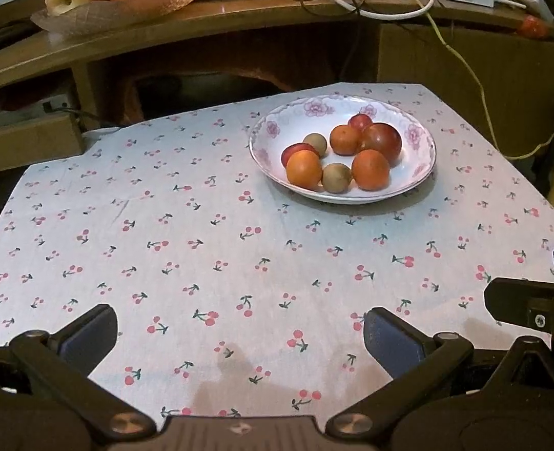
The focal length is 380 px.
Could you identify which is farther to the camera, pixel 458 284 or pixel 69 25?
pixel 69 25

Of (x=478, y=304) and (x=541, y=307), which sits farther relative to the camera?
(x=478, y=304)

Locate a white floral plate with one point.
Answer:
[415, 172]

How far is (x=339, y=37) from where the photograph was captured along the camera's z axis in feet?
1.828

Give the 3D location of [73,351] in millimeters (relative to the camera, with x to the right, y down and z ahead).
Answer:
(-58, 37, 95)

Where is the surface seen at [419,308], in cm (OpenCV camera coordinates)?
(10.1, 5.8, 25.0)

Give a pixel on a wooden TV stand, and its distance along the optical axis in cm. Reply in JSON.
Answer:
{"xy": [185, 18], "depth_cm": 38.0}

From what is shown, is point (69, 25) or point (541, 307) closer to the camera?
point (541, 307)

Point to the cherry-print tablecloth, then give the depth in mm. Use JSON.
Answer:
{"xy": [185, 254], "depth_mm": 298}

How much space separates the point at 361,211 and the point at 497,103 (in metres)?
0.418

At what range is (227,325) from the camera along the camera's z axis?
0.250 meters

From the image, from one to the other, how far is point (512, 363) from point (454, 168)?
1.065ft

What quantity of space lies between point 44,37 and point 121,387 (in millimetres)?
494

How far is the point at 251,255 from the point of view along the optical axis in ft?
0.968

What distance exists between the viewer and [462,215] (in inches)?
12.20

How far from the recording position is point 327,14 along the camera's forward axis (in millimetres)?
416

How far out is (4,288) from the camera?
0.264 m

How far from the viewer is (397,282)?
268 millimetres

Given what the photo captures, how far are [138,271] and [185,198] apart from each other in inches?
3.53

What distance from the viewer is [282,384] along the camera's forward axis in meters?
0.218
